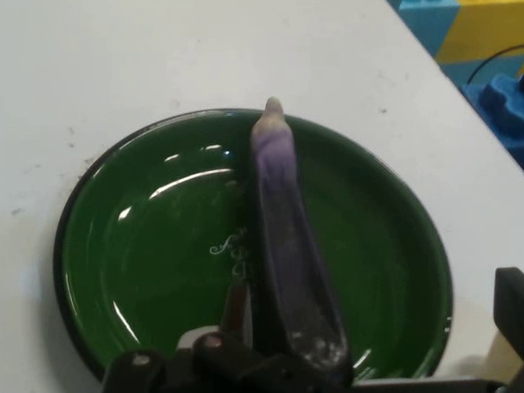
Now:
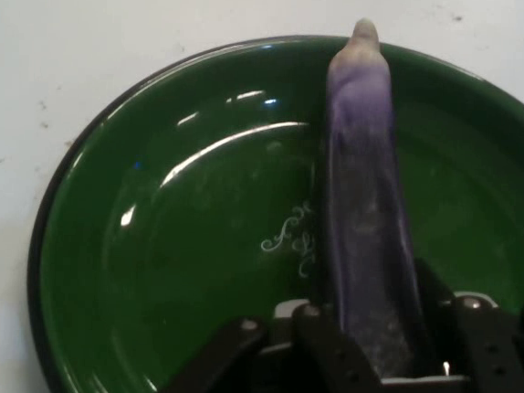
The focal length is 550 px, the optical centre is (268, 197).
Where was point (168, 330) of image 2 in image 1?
[138, 294]
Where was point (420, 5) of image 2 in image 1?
[357, 97]
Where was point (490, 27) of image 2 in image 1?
[404, 121]
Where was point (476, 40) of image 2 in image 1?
[391, 129]
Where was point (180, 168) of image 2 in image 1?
[162, 189]
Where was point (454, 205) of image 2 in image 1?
[346, 241]
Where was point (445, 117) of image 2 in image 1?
[351, 181]
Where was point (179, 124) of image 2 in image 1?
[166, 160]
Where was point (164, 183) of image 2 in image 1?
[151, 197]
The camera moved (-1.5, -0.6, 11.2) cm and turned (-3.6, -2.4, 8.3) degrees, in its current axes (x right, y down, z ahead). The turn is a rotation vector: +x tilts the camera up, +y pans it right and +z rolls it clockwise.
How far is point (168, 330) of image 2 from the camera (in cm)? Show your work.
Same point in image 1: (138, 294)
Lens distortion: small
Corrected for the turn = (138, 294) rotated by (3.6, 2.4, -8.3) degrees = (176, 274)
Shift in y = 274 − 330 = -56 px
Pixels from centre = 274 − 197 = 77 px
Depth = (focal length × move down − pixels from centre × move ahead) / shift = (550 × (-0.6) − 77 × 11.2) / (-56) = (-330 − 862.4) / (-56) = -1192.4 / (-56) = 21.3 cm
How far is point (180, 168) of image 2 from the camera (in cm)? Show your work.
Same point in image 1: (162, 189)
Lens distortion: small
Corrected for the turn = (162, 189) rotated by (3.6, 2.4, -8.3) degrees = (183, 168)
Shift in x = 183 − 180 = 3 px, too small to triangulate
Depth by eye ≈ 24.8 cm
